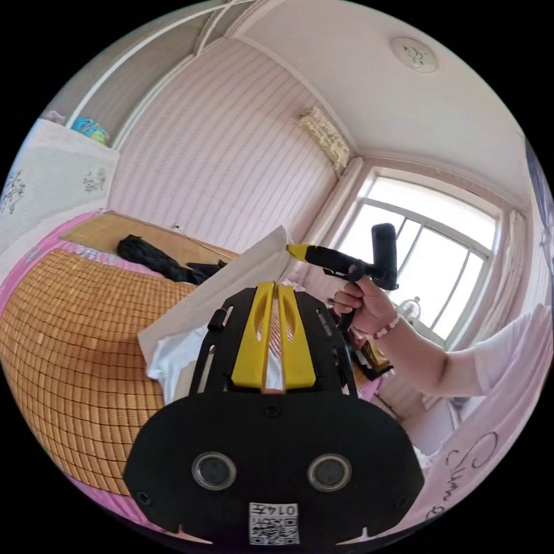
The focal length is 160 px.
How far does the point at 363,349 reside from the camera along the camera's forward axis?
102.0cm

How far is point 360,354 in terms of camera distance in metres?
1.02
